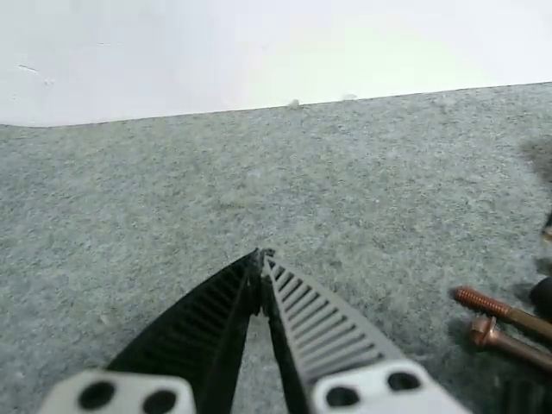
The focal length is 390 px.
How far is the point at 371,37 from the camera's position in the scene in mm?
384

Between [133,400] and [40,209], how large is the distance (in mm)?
312

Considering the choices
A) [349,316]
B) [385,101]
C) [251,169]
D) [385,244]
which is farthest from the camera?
[385,101]

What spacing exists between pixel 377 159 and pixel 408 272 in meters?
0.12

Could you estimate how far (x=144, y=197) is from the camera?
327 mm

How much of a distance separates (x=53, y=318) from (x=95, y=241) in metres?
0.07

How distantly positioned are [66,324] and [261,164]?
19.3cm

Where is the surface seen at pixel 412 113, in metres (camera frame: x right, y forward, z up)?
(0.135, 0.385, 0.094)

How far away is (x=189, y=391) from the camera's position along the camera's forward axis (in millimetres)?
74

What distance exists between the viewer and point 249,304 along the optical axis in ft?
0.40

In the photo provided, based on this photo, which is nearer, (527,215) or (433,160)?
(527,215)

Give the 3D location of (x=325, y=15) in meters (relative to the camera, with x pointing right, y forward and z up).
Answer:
(0.047, 0.372, 0.183)

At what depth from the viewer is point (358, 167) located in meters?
0.33

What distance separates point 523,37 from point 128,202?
1.312 ft

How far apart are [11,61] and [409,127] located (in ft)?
1.36

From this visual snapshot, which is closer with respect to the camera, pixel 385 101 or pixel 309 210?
pixel 309 210

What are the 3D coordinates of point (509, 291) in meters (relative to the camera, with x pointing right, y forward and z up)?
(0.133, 0.223, -0.047)

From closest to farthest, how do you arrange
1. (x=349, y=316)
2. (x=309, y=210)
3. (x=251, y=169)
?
(x=349, y=316), (x=309, y=210), (x=251, y=169)

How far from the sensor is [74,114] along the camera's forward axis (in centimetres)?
45.2

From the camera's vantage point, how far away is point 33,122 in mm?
459

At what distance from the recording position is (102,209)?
32.0cm

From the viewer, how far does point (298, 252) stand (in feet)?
0.86

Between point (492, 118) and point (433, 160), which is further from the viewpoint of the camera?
point (492, 118)
